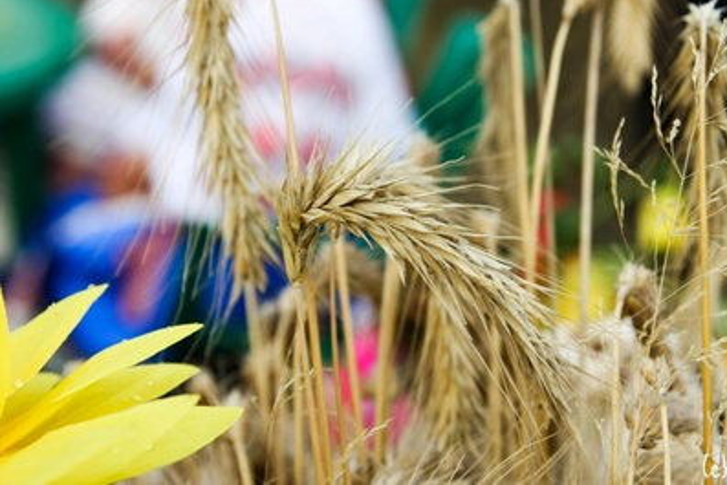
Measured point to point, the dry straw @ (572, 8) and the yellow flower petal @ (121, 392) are 21.9 cm apart.
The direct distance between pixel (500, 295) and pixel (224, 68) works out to 14.3 cm.
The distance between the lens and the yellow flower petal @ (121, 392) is 54.8 cm.
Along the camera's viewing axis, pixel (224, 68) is 61.2 cm out.
